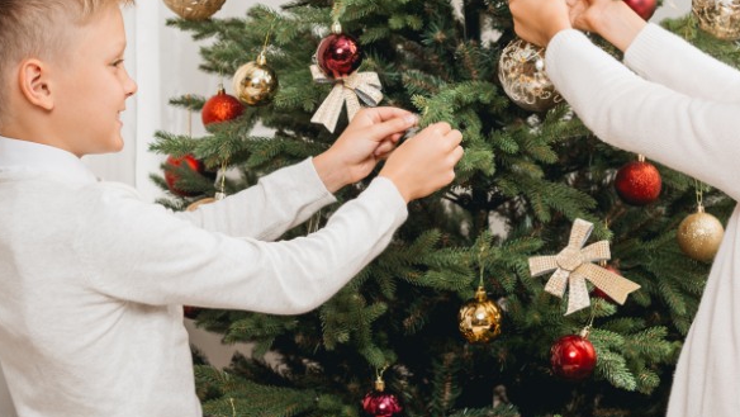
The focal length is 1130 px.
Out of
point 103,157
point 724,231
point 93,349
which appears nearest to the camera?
point 93,349

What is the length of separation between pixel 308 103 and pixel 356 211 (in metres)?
0.26

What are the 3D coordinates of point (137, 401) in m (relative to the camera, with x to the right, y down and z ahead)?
(-0.28, 0.23, 1.36)

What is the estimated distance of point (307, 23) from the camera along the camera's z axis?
5.19 feet

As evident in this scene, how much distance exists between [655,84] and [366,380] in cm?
63

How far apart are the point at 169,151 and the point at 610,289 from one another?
28.0 inches

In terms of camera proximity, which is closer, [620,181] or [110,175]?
[620,181]

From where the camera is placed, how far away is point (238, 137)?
1.68 meters

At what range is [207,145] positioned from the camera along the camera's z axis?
166 centimetres

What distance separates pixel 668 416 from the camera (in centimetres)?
139

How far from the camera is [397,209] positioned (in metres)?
1.38

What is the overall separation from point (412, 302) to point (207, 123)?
16.6 inches

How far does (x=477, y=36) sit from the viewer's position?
1.69 metres

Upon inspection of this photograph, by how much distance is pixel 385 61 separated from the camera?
1674 millimetres

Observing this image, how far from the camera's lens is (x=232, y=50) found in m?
1.78

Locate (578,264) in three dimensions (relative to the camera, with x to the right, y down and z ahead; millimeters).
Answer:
(272, 73, 1470)

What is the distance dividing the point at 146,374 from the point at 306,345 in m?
0.38

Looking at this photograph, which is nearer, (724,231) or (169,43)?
(724,231)

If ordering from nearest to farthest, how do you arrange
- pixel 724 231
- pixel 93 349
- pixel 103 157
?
pixel 93 349
pixel 724 231
pixel 103 157

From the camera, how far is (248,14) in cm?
173

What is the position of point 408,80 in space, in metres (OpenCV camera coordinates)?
(0.05, -0.17, 1.54)

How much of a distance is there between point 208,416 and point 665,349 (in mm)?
649

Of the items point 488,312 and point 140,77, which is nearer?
point 488,312
